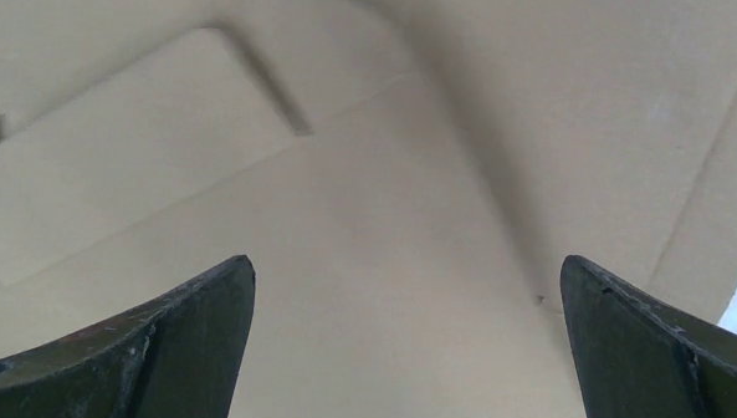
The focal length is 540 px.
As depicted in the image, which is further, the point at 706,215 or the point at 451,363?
the point at 451,363

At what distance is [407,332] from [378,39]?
12.6 centimetres

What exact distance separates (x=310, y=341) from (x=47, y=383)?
18.9 centimetres

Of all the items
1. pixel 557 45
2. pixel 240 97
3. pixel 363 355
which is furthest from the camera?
pixel 363 355

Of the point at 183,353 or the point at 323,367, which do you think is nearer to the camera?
the point at 183,353

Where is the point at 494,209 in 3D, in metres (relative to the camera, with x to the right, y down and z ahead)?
(0.052, 0.000, 0.219)

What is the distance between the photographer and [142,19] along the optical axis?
22.7 centimetres

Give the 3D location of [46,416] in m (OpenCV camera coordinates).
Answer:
(-0.039, 0.025, 0.069)

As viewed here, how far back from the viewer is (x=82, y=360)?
0.268ft

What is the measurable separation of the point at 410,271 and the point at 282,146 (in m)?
0.08

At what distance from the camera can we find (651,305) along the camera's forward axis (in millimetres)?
102

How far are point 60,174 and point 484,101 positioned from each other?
0.19 meters

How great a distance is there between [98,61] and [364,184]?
4.85 inches

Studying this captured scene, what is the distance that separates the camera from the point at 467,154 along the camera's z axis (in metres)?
0.22

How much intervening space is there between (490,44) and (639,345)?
0.14m

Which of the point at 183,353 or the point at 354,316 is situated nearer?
the point at 183,353

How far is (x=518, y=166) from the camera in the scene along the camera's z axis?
0.21 meters

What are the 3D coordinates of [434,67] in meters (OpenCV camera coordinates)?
(0.027, -0.056, 0.212)

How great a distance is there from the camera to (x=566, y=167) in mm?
210

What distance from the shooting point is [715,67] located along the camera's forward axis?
0.630 ft

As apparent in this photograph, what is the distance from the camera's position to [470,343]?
23.4 cm

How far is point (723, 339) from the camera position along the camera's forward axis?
0.277 feet

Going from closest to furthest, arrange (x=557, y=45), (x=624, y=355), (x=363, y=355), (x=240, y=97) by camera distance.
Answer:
(x=624, y=355)
(x=557, y=45)
(x=240, y=97)
(x=363, y=355)
